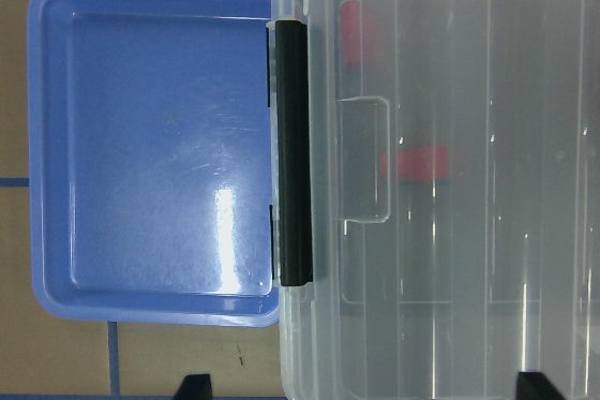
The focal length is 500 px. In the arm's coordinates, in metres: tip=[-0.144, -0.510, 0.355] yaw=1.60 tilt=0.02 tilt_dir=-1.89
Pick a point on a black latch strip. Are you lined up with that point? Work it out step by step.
Black latch strip: at (296, 262)
Spot straight below the gripper: (348, 222)
Error right in the image ~ -0.038 m
Error up in the image ~ -0.002 m
Image right, in the arm's axes = (cos(yaw), sin(yaw)) = (cos(1.60), sin(1.60)) = (-0.029, 1.000)
Image up, in the arm's axes = (-sin(yaw), cos(yaw)) = (-1.000, -0.029)
Move = error right * image right + error up * image up = -0.038 * (-0.029, 1.000) + (-0.002) * (-1.000, -0.029) = (0.003, -0.038) m
Target = tip + move = (-0.144, -0.510) + (0.003, -0.038) = (-0.141, -0.548) m
Length of the move = sqrt(0.003**2 + (-0.038)**2) = 0.038 m
Lined up (within 0.02 m)? 0.038 >= 0.02, so no
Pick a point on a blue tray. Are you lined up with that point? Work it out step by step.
Blue tray: at (150, 130)
Spot straight below the gripper: (348, 222)
Error right in the image ~ -0.199 m
Error up in the image ~ 0.096 m
Image right, in the arm's axes = (cos(yaw), sin(yaw)) = (cos(1.60), sin(1.60)) = (-0.029, 1.000)
Image up, in the arm's axes = (-sin(yaw), cos(yaw)) = (-1.000, -0.029)
Move = error right * image right + error up * image up = -0.199 * (-0.029, 1.000) + 0.096 * (-1.000, -0.029) = (-0.090, -0.202) m
Target = tip + move = (-0.144, -0.510) + (-0.090, -0.202) = (-0.234, -0.712) m
Length of the move = sqrt((-0.090)**2 + (-0.202)**2) = 0.221 m
Lined up (within 0.02 m)? 0.221 >= 0.02, so no
